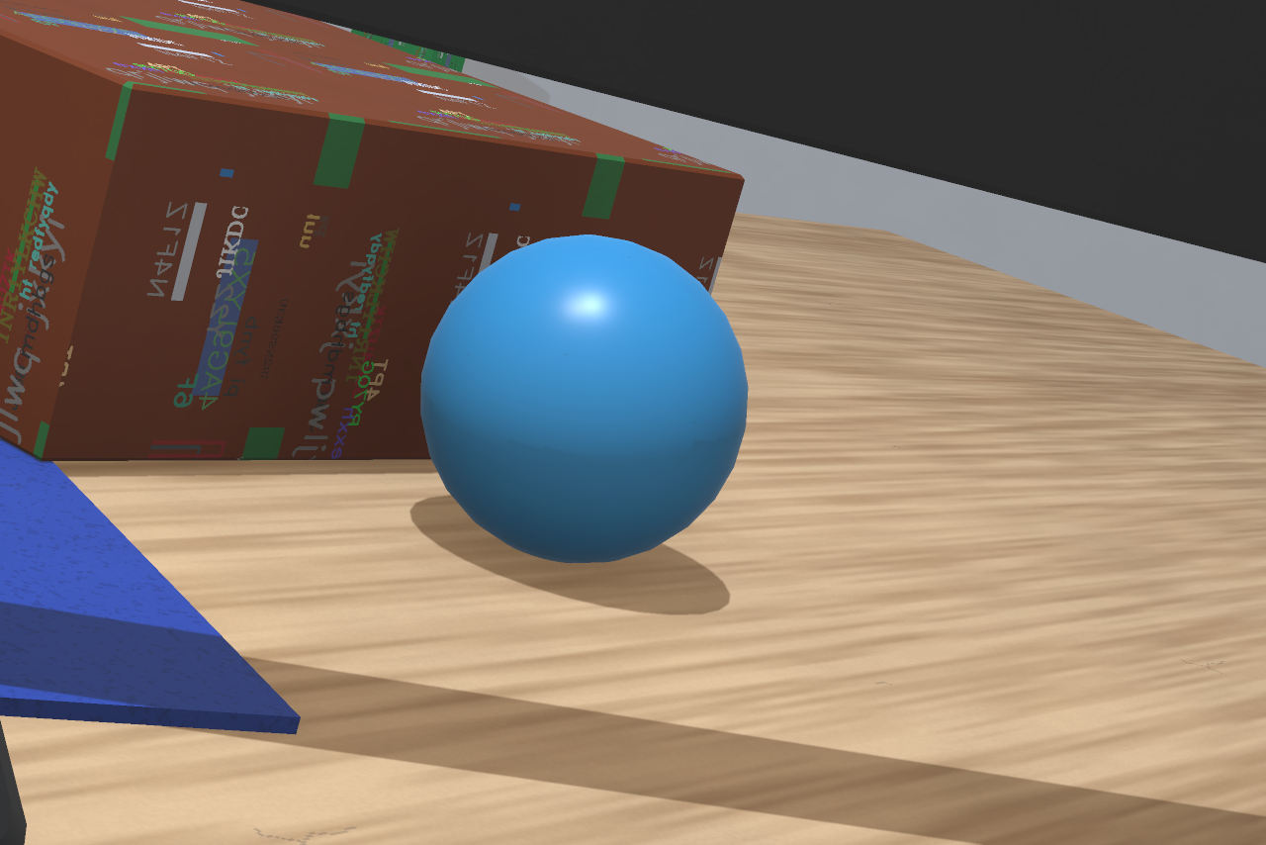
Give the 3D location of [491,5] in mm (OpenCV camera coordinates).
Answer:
(-17, -49, 305)

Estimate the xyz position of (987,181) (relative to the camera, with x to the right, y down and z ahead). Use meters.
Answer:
(0.046, -0.031, 0.333)

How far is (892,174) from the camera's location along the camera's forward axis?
3.400 metres

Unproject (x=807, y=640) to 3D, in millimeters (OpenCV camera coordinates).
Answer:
(30, 38, 446)

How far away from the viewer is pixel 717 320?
17.15 inches

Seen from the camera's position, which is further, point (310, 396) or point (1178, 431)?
point (1178, 431)

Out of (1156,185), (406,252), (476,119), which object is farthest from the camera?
(476,119)

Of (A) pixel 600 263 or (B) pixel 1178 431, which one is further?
(B) pixel 1178 431

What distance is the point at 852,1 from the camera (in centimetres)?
31.9

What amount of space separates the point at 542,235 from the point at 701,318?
0.211 ft

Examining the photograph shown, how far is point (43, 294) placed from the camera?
410mm

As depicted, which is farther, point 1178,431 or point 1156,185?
point 1178,431

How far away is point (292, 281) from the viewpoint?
0.439 m

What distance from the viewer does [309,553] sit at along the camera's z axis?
0.412m

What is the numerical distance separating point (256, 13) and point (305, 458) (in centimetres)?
15.5

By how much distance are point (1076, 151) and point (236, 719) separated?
0.428ft

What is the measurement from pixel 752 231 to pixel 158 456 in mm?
598

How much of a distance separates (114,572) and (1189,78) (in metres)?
0.164

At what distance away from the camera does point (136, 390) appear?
0.420 meters

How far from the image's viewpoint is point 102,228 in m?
0.403

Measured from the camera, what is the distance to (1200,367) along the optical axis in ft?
3.246

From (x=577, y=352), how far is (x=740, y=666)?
5.7cm

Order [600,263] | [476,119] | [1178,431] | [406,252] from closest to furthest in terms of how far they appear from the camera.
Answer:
[600,263] < [406,252] < [476,119] < [1178,431]
